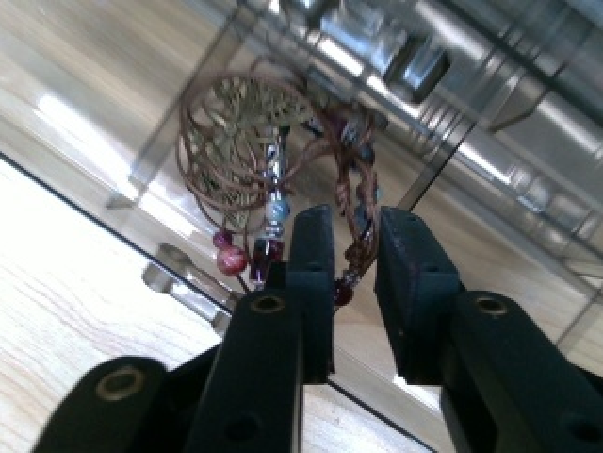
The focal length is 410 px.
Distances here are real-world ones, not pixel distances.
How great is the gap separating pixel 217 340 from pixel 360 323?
6.0cm

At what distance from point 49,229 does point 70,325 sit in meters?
0.040

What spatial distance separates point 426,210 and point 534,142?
0.053m

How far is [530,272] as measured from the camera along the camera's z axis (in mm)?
169

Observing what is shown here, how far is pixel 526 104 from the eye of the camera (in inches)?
6.43

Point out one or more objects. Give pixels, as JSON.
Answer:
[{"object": "bracelet", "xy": [244, 142]}]

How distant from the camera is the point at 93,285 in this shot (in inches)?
6.78

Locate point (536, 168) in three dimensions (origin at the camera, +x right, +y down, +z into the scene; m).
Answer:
(0.098, -0.024, 0.166)

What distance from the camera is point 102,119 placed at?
0.168 metres

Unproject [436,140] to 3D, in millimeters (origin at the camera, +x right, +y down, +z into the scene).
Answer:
(56, -35, 166)

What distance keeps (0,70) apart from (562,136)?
9.01 inches

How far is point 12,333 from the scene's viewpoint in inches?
6.85

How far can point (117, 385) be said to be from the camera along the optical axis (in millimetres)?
58

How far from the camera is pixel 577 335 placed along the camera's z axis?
17.0cm

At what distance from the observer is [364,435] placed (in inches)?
6.86
